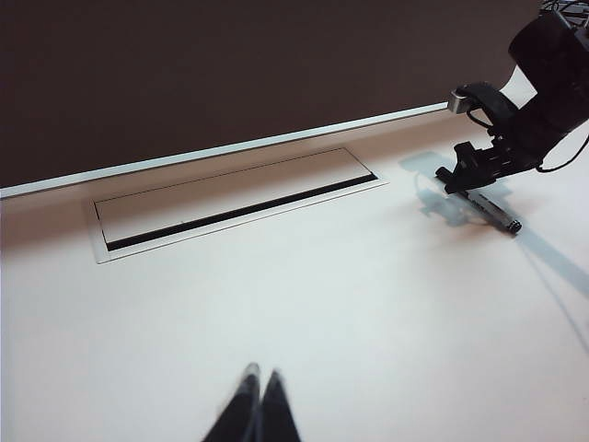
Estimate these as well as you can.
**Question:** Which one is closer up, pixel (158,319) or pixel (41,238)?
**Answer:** pixel (158,319)

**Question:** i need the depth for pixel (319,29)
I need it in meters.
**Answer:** 0.550 meters

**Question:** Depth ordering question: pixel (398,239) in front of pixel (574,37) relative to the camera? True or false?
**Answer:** false

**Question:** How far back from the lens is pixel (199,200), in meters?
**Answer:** 0.542 meters

